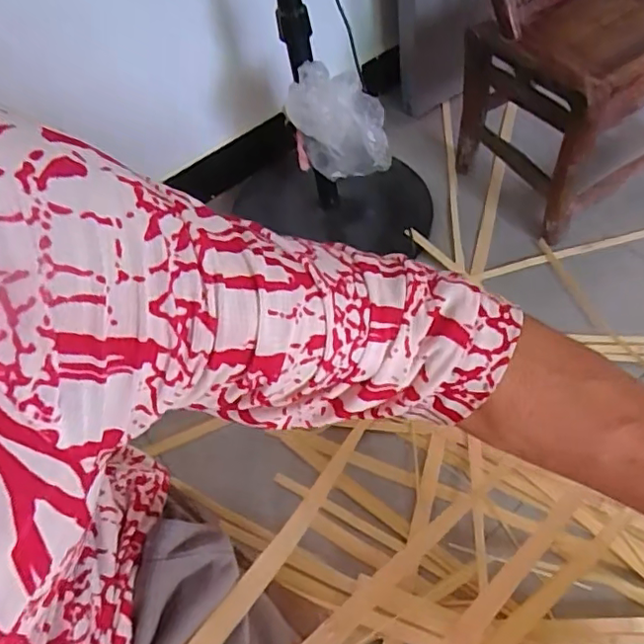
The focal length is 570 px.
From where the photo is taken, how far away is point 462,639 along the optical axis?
14.52 inches

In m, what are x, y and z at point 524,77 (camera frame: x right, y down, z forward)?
(0.323, -0.389, 0.880)

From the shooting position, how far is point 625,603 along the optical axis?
68.1 cm

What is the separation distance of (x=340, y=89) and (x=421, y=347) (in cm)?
68.3

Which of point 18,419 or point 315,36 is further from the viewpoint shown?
point 315,36

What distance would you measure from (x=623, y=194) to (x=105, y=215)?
1045mm

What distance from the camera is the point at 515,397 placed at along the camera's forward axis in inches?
10.36

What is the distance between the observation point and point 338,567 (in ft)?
2.46

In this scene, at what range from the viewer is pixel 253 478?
86.4 cm

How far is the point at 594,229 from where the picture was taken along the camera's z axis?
0.99 m

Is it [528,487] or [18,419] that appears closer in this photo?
[18,419]

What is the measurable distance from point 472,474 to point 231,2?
785 mm

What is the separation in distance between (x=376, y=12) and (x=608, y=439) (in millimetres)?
1160

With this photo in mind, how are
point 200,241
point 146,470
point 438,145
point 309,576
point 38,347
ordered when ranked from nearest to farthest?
point 38,347 → point 200,241 → point 146,470 → point 309,576 → point 438,145

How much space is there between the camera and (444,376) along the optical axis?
269mm

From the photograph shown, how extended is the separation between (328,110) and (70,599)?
0.71 metres

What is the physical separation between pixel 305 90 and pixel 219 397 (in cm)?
71.1

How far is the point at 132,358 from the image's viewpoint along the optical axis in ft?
0.67

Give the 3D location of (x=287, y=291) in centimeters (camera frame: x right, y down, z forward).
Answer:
(-1.3, -1.2, 22.7)

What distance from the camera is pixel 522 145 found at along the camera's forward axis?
3.487ft

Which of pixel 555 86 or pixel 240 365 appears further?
pixel 555 86

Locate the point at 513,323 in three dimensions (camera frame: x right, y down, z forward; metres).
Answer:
(0.091, 0.001, 0.268)

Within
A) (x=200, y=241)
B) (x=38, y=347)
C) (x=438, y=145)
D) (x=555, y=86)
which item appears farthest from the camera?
(x=438, y=145)
